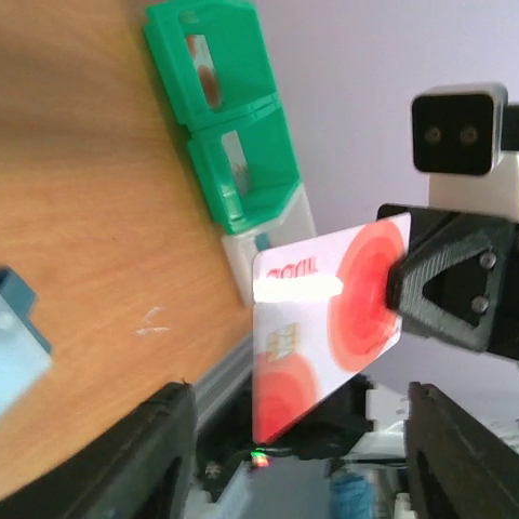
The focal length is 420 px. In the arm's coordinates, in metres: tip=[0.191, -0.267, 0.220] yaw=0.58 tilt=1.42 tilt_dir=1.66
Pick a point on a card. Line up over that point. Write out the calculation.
Card: pixel (317, 318)
Going straight down, the gripper lands: left of the picture
Offset right in the picture ≈ 0.014 m
Offset up in the picture ≈ 0.029 m
Picture right, in the arm's axes = (cos(yaw), sin(yaw)) = (cos(0.58), sin(0.58)) = (0.836, 0.548)
Picture up, in the arm's axes = (-sin(yaw), cos(yaw)) = (-0.548, 0.836)
Move = offset right * picture right + offset up * picture up = 0.014 * (0.836, 0.548) + 0.029 * (-0.548, 0.836) = (-0.004, 0.032) m
New position = tip + move = (0.191, -0.267) + (-0.004, 0.032) = (0.187, -0.235) m
Distance to move = sqrt((-0.004)^2 + 0.032^2) = 0.032 m
Lined up to begin with (within 0.02 m)? 0.032 >= 0.02, so no
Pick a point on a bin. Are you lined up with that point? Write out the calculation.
Bin: pixel (226, 116)
Going straight down, the gripper lands: left of the picture
Offset right in the picture ≈ 0.149 m
Offset up in the picture ≈ 0.350 m
Picture right, in the arm's axes = (cos(yaw), sin(yaw)) = (cos(0.58), sin(0.58)) = (0.836, 0.548)
Picture up, in the arm's axes = (-sin(yaw), cos(yaw)) = (-0.548, 0.836)
Move = offset right * picture right + offset up * picture up = 0.149 * (0.836, 0.548) + 0.350 * (-0.548, 0.836) = (-0.067, 0.374) m
New position = tip + move = (0.191, -0.267) + (-0.067, 0.374) = (0.124, 0.107) m
Distance to move = sqrt((-0.067)^2 + 0.374^2) = 0.380 m
Lined up (within 0.02 m)? 0.380 >= 0.02, so no
